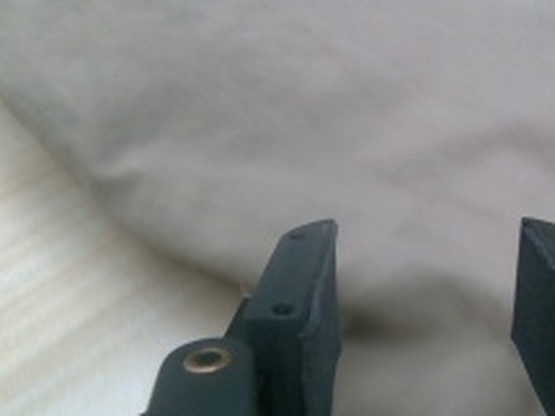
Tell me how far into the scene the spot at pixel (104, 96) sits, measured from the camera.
16.5 cm
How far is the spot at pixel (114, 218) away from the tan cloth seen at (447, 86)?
11.3 cm
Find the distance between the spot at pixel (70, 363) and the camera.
14.0 cm
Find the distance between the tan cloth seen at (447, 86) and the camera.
18.5 cm
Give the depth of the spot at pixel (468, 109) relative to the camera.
17.9 cm
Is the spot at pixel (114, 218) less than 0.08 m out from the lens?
nope
